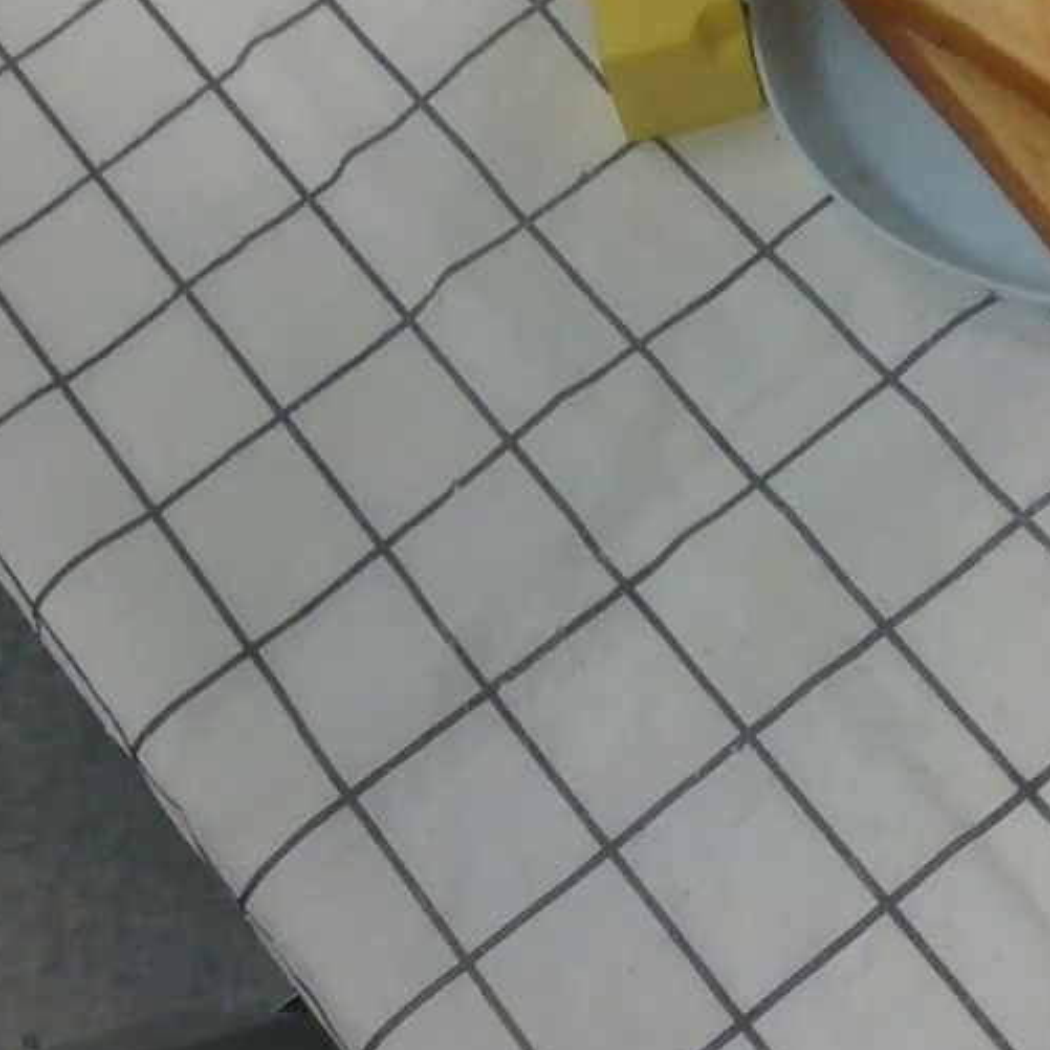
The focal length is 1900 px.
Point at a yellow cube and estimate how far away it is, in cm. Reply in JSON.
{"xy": [667, 13], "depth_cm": 45.5}
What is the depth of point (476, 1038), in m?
0.415
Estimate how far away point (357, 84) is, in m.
0.509
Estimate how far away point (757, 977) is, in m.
0.408
